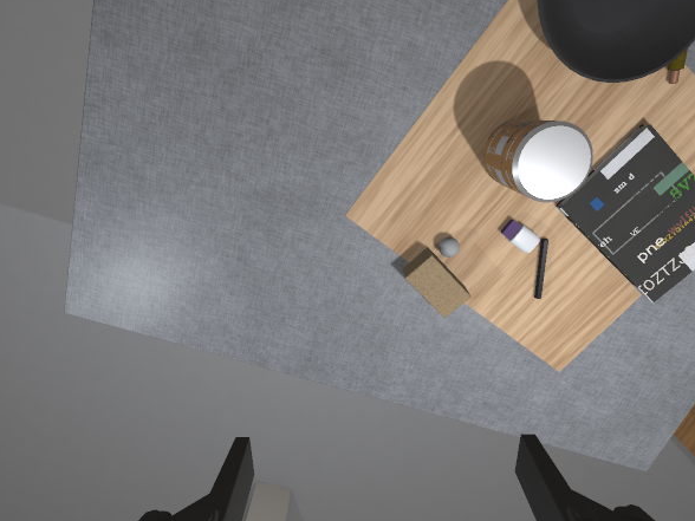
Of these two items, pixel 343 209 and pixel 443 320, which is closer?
pixel 343 209

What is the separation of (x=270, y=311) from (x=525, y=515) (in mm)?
1831

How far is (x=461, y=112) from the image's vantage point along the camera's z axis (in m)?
0.481

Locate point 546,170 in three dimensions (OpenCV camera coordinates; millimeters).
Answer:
(184, -83, 392)

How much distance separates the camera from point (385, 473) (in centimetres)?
174.7

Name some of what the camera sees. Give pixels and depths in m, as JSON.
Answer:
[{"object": "book", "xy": [648, 214], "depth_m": 0.497}, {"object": "bowl", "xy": [623, 25], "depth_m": 0.445}, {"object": "box", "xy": [436, 282], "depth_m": 0.512}, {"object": "can", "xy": [538, 157], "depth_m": 0.389}, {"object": "ball", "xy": [448, 247], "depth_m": 0.508}, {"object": "plug", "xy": [520, 236], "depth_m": 0.511}]

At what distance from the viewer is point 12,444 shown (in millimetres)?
1743

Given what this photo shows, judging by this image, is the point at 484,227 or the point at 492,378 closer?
the point at 484,227

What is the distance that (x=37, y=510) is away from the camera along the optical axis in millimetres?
1860

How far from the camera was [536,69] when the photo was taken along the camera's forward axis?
465mm

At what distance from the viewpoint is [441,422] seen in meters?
1.657

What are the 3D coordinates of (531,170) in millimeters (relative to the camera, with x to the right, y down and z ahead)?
(170, -83, 393)

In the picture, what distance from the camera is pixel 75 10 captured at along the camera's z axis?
1.226 metres

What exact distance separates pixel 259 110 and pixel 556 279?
42.0 centimetres

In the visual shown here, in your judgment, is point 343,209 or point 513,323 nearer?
point 343,209

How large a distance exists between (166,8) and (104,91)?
0.114 metres

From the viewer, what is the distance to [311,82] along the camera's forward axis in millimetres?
476

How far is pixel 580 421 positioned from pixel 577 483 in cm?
145.9
